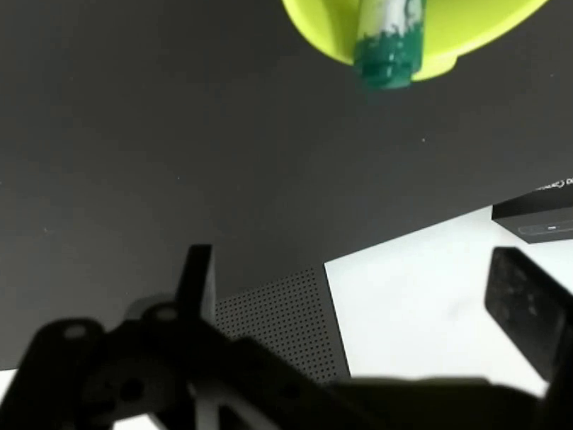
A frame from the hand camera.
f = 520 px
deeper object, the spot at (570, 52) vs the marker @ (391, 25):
spot at (570, 52)
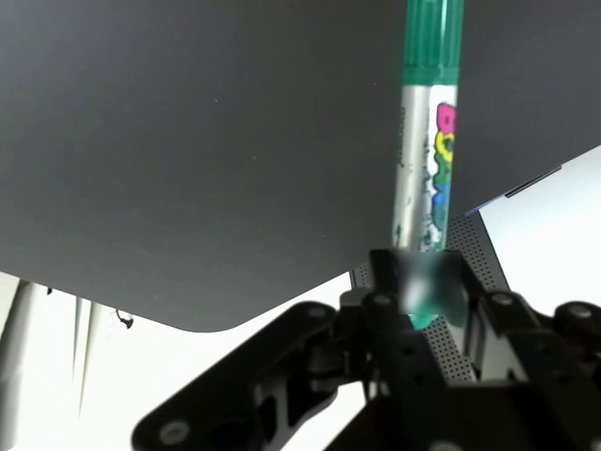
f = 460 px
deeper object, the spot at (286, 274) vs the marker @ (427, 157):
spot at (286, 274)
